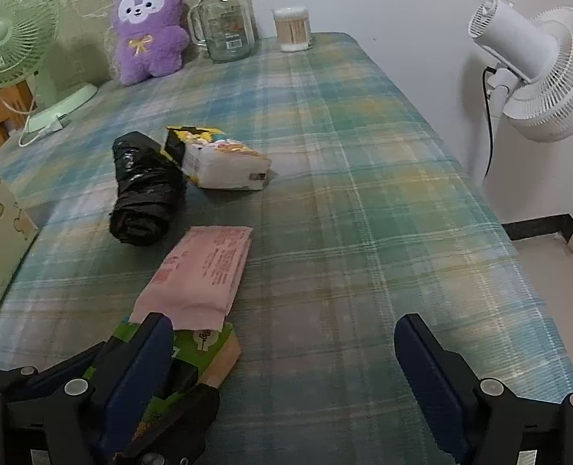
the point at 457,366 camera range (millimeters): 79
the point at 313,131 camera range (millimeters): 279
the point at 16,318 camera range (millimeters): 175
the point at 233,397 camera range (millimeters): 131
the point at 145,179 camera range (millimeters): 213
